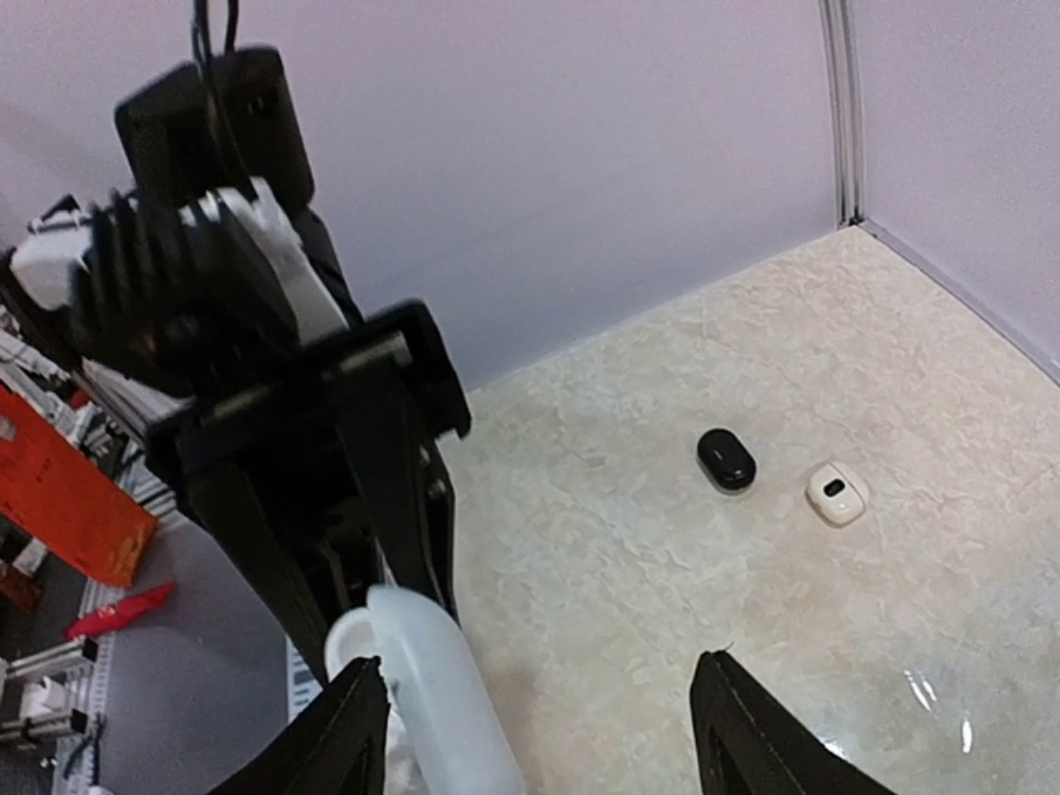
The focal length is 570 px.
larger camera distance the lid at <434, 696> or the small black oval bud at <726, 459>: the small black oval bud
the small black oval bud at <726, 459> est. width: 0.043 metres
